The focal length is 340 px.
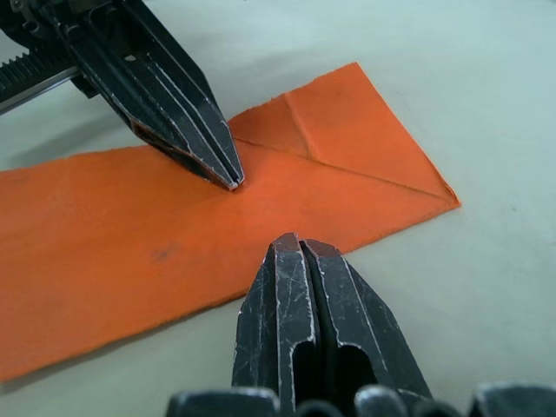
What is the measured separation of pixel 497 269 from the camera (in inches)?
4.05

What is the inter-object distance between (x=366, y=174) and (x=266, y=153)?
39 millimetres

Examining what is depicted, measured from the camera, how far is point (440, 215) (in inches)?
4.51

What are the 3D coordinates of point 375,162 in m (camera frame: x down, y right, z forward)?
(-0.016, 0.035, 0.124)

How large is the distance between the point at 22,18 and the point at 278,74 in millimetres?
100

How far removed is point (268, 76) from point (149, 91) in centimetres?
6.6

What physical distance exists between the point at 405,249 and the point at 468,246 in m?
0.02

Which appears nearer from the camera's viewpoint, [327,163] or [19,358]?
[19,358]

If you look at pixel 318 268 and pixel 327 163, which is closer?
pixel 318 268

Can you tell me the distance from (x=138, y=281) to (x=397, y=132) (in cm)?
10.8

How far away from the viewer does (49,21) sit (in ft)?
0.36

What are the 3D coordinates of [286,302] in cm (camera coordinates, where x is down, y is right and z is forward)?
(1.9, 0.2, 6.5)

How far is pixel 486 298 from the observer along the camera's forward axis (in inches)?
3.85

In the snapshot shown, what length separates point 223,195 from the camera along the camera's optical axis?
126 mm

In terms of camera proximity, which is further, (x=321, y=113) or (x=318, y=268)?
(x=321, y=113)

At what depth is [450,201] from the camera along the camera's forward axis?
117 millimetres

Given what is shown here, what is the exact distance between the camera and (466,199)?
117 mm

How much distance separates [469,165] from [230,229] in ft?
0.30

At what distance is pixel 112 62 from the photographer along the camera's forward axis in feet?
0.38

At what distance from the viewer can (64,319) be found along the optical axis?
9.4cm

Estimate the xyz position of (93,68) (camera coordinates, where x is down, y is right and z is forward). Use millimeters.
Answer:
(-46, -62, 112)
